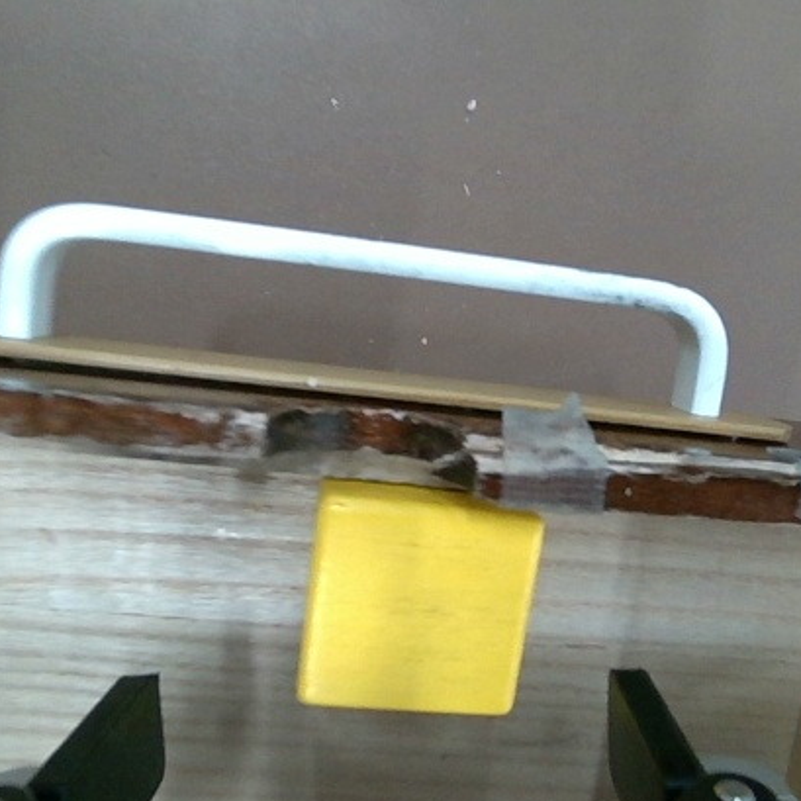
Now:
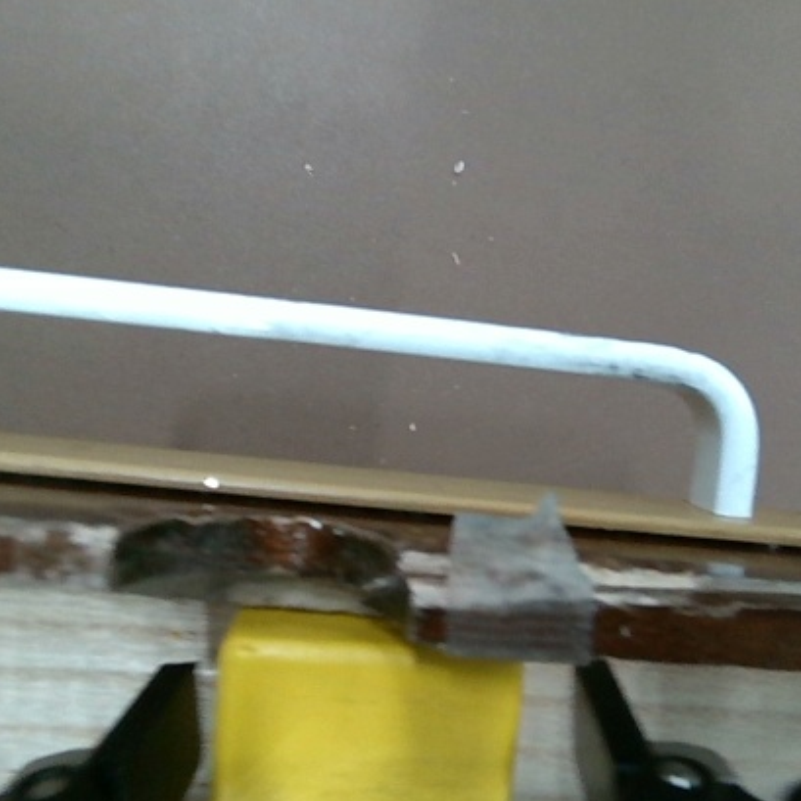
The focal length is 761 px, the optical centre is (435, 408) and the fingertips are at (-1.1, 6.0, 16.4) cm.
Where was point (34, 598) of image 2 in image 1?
[141, 477]
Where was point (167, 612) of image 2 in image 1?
[249, 489]
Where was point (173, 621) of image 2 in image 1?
[254, 497]
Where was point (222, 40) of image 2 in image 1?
out of view
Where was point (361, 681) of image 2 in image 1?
[424, 530]
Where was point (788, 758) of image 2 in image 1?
[734, 609]
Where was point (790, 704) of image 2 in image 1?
[739, 565]
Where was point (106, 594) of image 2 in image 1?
[218, 471]
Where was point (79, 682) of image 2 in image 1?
[177, 545]
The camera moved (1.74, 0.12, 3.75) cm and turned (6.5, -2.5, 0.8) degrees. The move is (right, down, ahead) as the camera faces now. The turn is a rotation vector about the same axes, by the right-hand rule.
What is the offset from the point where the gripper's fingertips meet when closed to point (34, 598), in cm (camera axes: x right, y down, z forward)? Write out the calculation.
Match in image 1: (141, 477)
Lens distortion: small
With the camera's turn undone = (141, 477) rotated by (-6.5, 2.5, -0.8) degrees = (176, 567)
Disparity in x = 176 - 34 = 142 px
Pixels from centre = 176 - 435 = -259 px
Depth = (focal length * move right - pixels from centre * move ahead) / disparity = (761 * 1.74 - (-259) * 3.75) / 142 = (1324.14 - (-971.25)) / 142 = 2295.39 / 142 = 16.2 cm
Right of the camera = (x - centre x) * depth / focal length = (34 - 435) * 16.2 / 761 = -8.5 cm
Down from the camera = (y - centre y) * depth / focal length = (598 - 408) * 16.2 / 761 = 4.0 cm
Offset = (right, down, depth) - fingertips = (-8.5, 4.0, 16.2) - (-1.1, 6.0, 16.4) = (-7.4, -2.0, -0.2) cm
Would closing now pinch that exact spot? no
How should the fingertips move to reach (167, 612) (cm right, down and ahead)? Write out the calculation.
Match in image 1: (249, 489)
Lens distortion: small
With the camera's turn undone = (249, 489) rotated by (-6.5, 2.5, -0.8) degrees = (282, 579)
Disparity in x = 282 - 167 = 115 px
Pixels from centre = 282 - 435 = -153 px
Depth = (focal length * move right - pixels from centre * move ahead) / disparity = (761 * 1.74 - (-153) * 3.75) / 115 = (1324.14 - (-573.75)) / 115 = 1897.89 / 115 = 16.5 cm
Right of the camera = (x - centre x) * depth / focal length = (167 - 435) * 16.5 / 761 = -5.8 cm
Down from the camera = (y - centre y) * depth / focal length = (612 - 408) * 16.5 / 761 = 4.4 cm
Offset = (right, down, depth) - fingertips = (-5.8, 4.4, 16.5) - (-1.1, 6.0, 16.4) = (-4.7, -1.6, 0.1) cm
Would closing now pinch that exact spot? maybe
